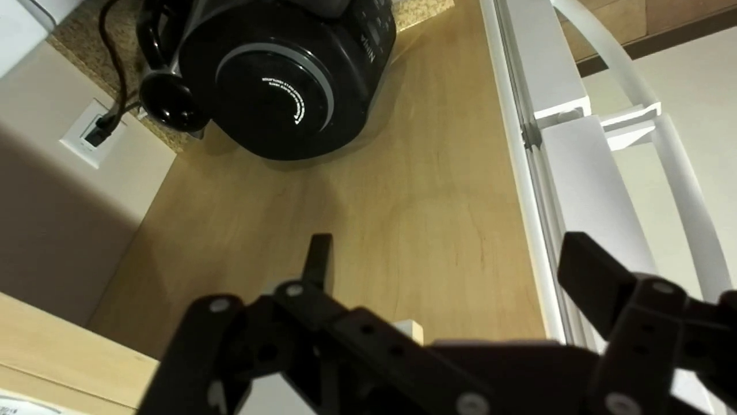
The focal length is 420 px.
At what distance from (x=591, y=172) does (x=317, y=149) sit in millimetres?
334

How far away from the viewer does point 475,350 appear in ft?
0.313

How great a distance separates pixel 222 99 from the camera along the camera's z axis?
0.520 metres

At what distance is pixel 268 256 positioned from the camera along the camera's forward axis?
567 millimetres

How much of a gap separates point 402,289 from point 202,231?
40.3 cm

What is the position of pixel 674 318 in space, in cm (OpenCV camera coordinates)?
(7.0, 2.5, 9.7)

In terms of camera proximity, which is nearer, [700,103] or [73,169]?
[73,169]

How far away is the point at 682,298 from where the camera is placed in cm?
11.3

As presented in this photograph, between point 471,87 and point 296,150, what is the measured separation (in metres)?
0.250

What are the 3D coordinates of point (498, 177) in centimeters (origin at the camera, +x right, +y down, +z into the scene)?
(13.7, -3.3, 45.4)

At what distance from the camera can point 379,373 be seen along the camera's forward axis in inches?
3.14

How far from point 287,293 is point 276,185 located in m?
0.568

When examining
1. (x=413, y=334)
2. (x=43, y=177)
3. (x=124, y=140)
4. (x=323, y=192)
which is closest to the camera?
(x=413, y=334)

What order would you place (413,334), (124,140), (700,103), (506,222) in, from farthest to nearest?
1. (700,103)
2. (124,140)
3. (506,222)
4. (413,334)

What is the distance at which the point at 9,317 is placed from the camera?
1.124 ft

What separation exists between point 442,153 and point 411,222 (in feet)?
0.339

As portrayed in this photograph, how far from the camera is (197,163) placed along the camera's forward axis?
85.2 cm

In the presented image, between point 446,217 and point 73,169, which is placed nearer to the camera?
point 446,217

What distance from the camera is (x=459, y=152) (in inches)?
19.95

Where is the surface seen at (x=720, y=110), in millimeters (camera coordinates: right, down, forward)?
(1240, -349, 1504)

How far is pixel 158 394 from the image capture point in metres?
0.080

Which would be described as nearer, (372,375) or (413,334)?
(372,375)

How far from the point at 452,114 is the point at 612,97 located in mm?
1513
